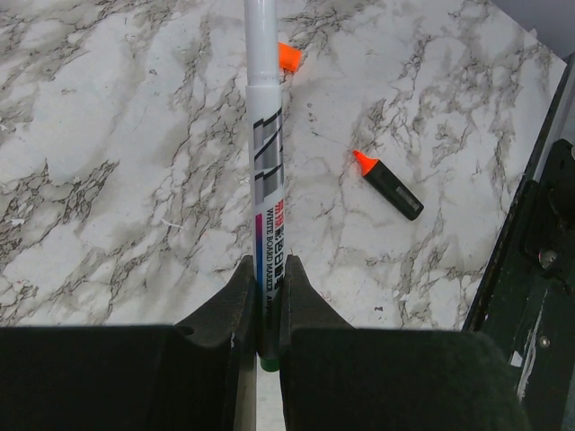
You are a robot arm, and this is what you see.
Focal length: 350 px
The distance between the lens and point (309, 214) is thirty-six centimetres.
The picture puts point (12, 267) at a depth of twenty-seven centimetres.
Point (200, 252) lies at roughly thirty-two centimetres from the camera.
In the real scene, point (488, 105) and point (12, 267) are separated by fifty-six centimetres, point to point.
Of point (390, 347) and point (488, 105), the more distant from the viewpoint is point (488, 105).
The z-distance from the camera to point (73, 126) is thirty-two centimetres.
